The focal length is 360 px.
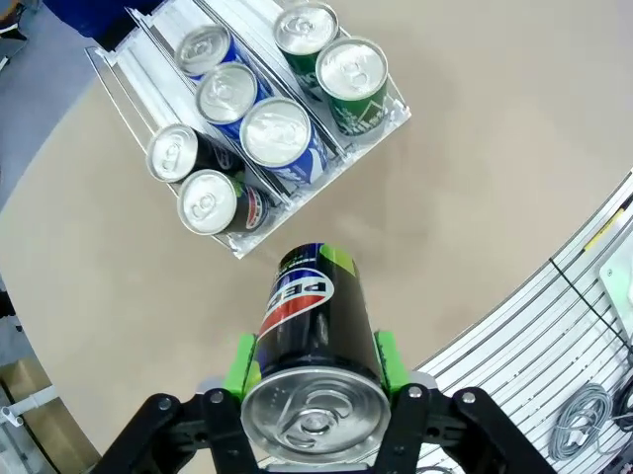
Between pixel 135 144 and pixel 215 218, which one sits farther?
pixel 135 144

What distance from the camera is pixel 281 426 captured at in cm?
10.7

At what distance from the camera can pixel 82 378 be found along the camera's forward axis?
44.9 centimetres

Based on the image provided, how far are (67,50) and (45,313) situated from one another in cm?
187.7

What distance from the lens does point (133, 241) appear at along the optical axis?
425mm

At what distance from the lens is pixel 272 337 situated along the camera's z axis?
0.121 metres

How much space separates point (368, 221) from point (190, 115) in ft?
0.828

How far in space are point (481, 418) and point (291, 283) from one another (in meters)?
0.093

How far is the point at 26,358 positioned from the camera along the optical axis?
116.8 centimetres

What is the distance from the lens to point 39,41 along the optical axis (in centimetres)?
153.2

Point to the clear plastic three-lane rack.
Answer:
(158, 35)

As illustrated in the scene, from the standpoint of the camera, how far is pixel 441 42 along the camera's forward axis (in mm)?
357

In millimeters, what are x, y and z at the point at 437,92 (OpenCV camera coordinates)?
(134, -165, 361)

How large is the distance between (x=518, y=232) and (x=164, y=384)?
0.480 metres

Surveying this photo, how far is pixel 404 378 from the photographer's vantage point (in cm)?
11.5

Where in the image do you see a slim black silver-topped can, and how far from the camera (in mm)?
(309, 317), 125 mm

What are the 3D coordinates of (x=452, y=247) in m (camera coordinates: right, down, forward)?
(0.144, 0.008, 0.364)

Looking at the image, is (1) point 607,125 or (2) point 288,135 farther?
(1) point 607,125

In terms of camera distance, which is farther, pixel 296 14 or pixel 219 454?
pixel 296 14
